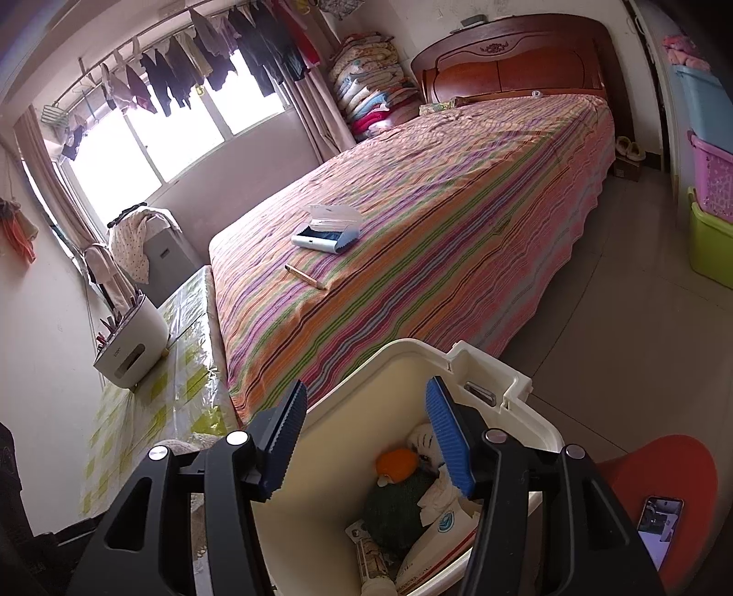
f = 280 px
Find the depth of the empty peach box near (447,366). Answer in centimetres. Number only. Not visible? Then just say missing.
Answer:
missing
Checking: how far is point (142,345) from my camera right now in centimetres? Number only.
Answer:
45
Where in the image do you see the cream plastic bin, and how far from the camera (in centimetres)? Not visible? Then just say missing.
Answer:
(512,399), 16 centimetres
